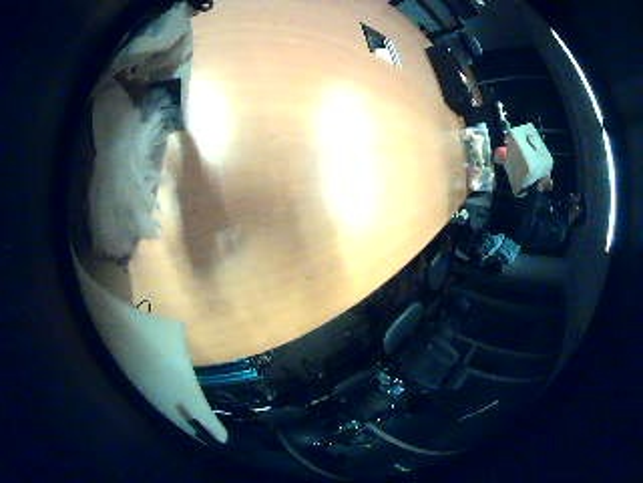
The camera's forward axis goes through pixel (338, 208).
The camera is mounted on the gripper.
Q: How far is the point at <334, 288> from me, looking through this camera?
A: approximately 269 mm
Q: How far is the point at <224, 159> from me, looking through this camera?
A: approximately 157 mm
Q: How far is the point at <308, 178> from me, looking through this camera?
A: approximately 226 mm
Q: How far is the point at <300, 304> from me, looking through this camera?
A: approximately 230 mm
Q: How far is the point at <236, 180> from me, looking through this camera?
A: approximately 169 mm
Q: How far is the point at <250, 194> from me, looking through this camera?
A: approximately 180 mm
